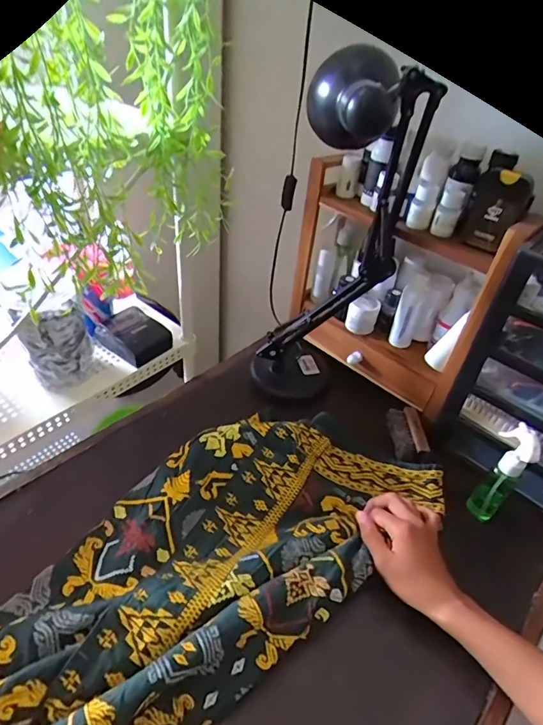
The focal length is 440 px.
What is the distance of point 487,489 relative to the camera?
0.62 m

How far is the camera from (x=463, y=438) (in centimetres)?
66.4

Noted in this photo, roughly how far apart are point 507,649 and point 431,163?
1.870 ft

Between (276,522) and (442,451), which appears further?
(442,451)

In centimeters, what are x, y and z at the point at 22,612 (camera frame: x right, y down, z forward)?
(-26.8, 26.9, 47.7)

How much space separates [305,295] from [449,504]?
40.9cm

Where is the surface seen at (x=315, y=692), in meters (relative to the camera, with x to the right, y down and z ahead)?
(0.045, 0.337, 0.453)

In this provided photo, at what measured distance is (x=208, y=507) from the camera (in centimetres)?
57.1

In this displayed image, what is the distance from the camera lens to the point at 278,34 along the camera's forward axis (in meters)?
0.67

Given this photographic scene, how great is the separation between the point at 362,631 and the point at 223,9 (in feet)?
3.13

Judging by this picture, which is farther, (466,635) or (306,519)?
(306,519)

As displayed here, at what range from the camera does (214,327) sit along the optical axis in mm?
1196

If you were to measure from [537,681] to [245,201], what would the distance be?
0.86 metres

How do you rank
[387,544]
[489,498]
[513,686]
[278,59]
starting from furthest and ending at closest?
[278,59] → [489,498] → [387,544] → [513,686]

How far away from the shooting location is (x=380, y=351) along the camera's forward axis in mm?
733

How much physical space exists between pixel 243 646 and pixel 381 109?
1.930ft

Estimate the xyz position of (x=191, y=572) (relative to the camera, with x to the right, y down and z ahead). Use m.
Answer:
(-0.091, 0.238, 0.503)

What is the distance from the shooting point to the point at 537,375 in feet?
1.80

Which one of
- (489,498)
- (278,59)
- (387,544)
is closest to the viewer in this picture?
(387,544)

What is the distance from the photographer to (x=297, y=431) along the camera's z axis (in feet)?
2.06

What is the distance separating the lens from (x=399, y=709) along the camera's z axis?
44.9 cm

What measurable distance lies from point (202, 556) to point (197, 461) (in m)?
0.12

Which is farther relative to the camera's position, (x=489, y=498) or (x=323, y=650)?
(x=489, y=498)
